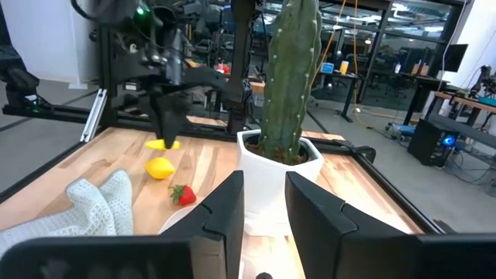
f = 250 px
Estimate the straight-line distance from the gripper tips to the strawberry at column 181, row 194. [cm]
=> 36.6 cm
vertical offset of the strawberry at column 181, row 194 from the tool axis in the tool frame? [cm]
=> down: 19.2 cm
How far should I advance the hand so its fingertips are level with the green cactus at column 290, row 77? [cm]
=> 26.0 cm
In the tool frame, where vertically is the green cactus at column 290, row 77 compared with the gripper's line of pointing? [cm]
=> up: 1.3 cm
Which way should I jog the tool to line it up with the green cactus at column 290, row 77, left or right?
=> right
